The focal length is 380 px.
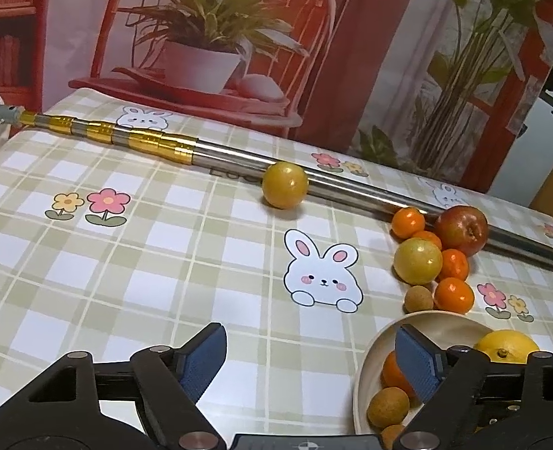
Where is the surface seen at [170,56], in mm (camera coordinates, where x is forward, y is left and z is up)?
(621, 199, 309)

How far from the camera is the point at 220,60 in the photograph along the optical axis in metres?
0.64

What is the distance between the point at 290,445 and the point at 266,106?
2.283 feet

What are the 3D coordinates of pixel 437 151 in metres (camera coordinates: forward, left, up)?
(0.766, -0.355, 0.166)

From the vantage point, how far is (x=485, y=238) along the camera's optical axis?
36.9 centimetres

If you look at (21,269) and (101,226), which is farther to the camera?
(101,226)

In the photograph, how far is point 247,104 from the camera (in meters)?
0.69

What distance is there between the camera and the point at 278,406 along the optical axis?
0.21 m

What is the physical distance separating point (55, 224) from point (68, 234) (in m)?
0.02

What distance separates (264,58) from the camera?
0.64 meters

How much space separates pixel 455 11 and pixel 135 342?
0.74m

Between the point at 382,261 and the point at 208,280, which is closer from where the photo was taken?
the point at 208,280

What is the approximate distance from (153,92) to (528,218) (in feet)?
2.46

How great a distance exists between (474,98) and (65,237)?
0.78 m

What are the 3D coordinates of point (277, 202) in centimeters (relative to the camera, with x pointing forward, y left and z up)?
(36.8, -0.1, 2.2)

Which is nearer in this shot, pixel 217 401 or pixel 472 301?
pixel 217 401

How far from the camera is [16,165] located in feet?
1.06

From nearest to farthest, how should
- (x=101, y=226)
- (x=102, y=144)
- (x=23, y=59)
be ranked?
(x=101, y=226) < (x=102, y=144) < (x=23, y=59)

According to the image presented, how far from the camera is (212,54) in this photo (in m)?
0.63

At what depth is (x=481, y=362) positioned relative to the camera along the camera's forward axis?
8.5 cm

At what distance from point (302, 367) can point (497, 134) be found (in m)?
0.76

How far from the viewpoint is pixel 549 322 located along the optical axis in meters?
0.35

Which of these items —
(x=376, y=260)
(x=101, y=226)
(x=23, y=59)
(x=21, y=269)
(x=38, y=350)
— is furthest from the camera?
(x=23, y=59)
